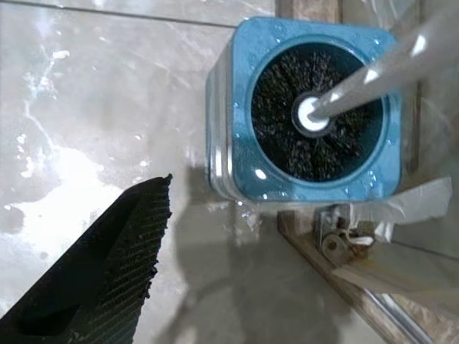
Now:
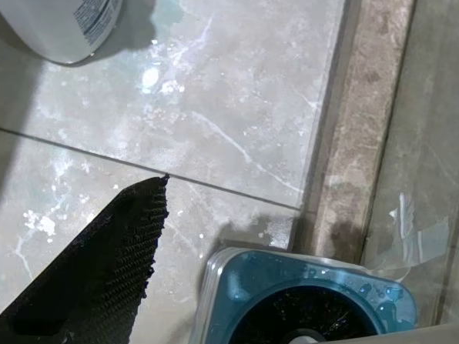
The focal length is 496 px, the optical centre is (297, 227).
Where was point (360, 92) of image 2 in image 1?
out of view
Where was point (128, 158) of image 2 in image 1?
[104, 7]
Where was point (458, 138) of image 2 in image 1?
out of view
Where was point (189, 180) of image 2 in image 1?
[167, 19]
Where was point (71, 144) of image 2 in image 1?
[47, 2]
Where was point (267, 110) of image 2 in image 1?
out of view
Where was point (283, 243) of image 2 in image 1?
hidden
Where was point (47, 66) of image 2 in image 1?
out of view
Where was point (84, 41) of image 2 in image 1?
out of view
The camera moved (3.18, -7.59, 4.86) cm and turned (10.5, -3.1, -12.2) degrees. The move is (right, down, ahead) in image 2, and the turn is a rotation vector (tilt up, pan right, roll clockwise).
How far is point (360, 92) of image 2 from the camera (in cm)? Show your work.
Same point in image 1: out of view, so can't triangulate
Depth by eye ≈ 38.8 cm
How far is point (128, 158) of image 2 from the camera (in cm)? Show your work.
Same point in image 1: (104, 7)
Lens distortion: small
With the camera's turn undone = (104, 7) rotated by (-10.5, 3.1, 12.2) degrees = (183, 81)
Parallax in y = 81 - 158 = -77 px
Pixels from centre = 81 - 227 = -146 px
Depth = (focal length × move down - pixels from centre × move ahead) / parallax = (496 × (-7.59) - (-146) × 4.86) / (-77) = (-3764.64 - (-709.56)) / (-77) = -3055.08 / (-77) = 39.7 cm
